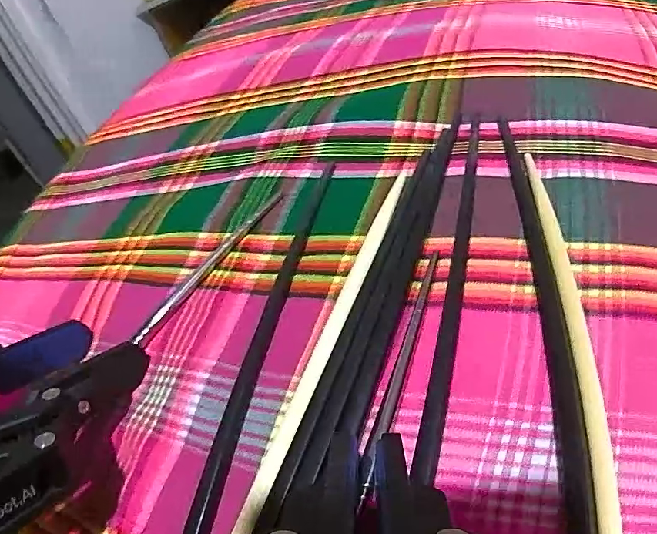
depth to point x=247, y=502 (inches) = 4.9
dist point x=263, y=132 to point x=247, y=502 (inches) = 7.9
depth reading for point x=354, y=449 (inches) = 4.2
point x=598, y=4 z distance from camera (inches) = 11.0
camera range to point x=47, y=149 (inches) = 64.4
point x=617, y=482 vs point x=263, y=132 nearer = point x=617, y=482
